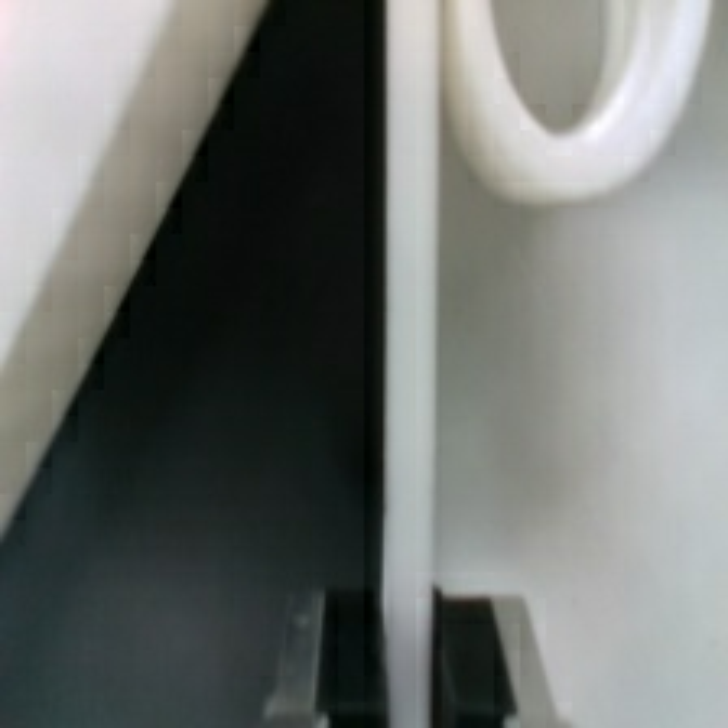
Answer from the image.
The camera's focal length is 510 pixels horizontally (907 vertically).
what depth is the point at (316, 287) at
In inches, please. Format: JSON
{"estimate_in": 4.6}
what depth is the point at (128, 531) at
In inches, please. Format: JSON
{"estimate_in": 4.7}
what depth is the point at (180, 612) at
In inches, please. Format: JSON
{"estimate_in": 4.8}
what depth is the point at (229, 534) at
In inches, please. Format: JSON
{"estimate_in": 4.7}
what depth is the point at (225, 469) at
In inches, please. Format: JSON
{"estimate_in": 4.7}
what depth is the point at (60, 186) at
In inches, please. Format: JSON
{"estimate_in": 2.9}
